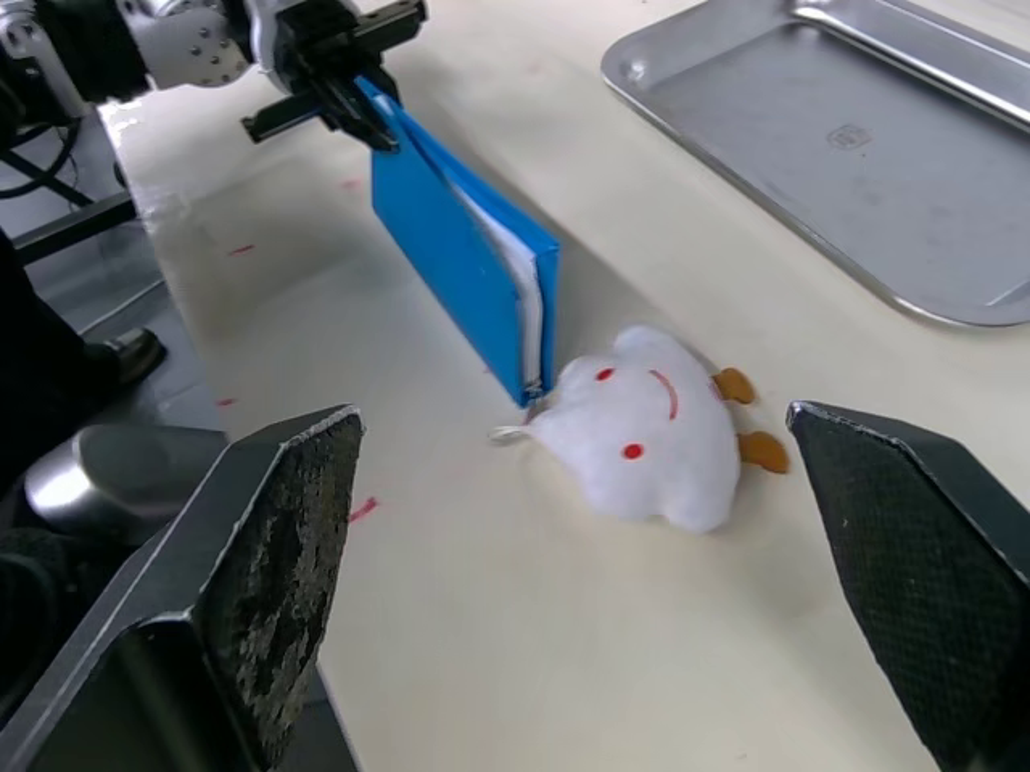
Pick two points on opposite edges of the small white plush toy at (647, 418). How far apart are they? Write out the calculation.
True size ≈ 8.1 cm
Opposite edges: (589, 355), (730, 509)
Size in the image = sqrt((730 - 589)^2 + (509 - 355)^2) = 209 px
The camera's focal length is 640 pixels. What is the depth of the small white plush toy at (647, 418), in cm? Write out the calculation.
Depth = focal length * true size / size in the image = 640 * 8.1 / 209 = 24.8 cm
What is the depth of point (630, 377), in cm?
24.6
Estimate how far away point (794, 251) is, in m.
0.327
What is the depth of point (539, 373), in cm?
28.1
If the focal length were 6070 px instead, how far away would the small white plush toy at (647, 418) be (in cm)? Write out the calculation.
Depth = focal length * true size / size in the image = 6070 * 8.1 / 209 = 235.2 cm
